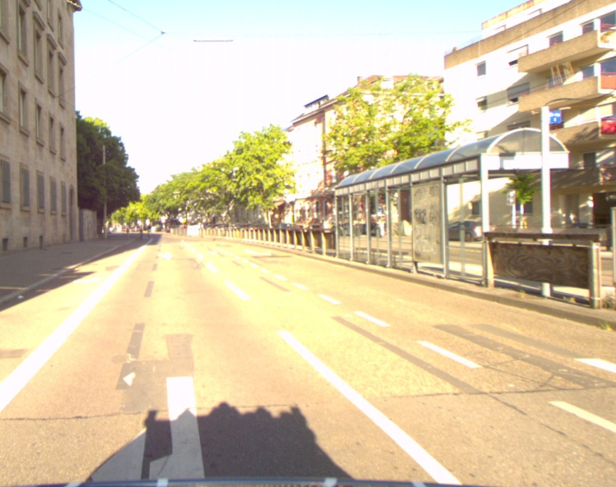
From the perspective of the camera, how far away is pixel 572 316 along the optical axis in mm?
8551

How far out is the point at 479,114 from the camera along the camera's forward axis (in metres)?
45.3

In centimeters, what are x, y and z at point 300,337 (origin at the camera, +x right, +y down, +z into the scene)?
(-21, 133, 738)

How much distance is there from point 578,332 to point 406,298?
10.9ft

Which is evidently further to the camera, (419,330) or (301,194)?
(301,194)

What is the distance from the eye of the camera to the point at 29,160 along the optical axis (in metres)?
23.4

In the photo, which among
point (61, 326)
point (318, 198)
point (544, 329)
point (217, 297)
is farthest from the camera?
point (318, 198)

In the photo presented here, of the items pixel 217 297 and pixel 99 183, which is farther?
pixel 99 183

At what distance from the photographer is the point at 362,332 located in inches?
308

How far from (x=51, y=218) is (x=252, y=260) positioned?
628 inches

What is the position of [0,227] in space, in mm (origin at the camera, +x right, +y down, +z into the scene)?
(-13431, -651, 18992)

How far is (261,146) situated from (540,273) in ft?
191

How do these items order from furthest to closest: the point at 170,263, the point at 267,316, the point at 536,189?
the point at 536,189
the point at 170,263
the point at 267,316

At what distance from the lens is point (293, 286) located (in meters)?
12.8

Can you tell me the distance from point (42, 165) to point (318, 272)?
64.0 ft

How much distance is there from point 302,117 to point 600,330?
63.8m

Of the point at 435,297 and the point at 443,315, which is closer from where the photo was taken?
the point at 443,315

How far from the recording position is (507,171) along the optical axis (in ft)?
35.7

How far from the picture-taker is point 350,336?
7504 millimetres

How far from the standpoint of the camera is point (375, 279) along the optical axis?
14.0 m

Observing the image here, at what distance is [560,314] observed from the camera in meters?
8.92

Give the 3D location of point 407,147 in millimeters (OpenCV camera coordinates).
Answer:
(7292, -8018, 44983)

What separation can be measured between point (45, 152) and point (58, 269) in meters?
14.4
